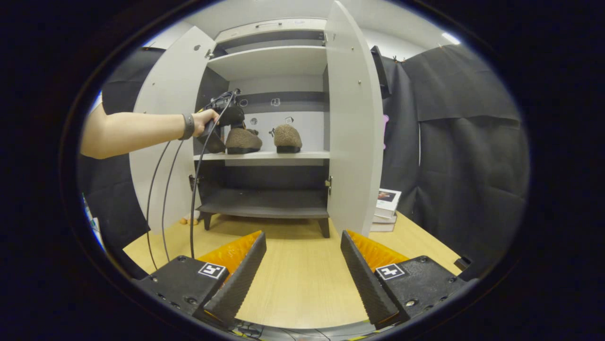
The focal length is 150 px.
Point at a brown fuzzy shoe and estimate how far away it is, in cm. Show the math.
Pixel: (286, 139)
Edge pixels: (273, 139), (300, 138)
Apparent size = sqrt((300 - 273)^2 + (139 - 138)^2) = 27 px
Actual size ≈ 7.2 cm
Distance from the camera = focal length * actual size / apparent size = 150 * 7.2 / 27 = 40.0 cm
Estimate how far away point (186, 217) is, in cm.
50.7
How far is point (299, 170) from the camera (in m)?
0.700
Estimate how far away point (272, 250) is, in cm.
41.6
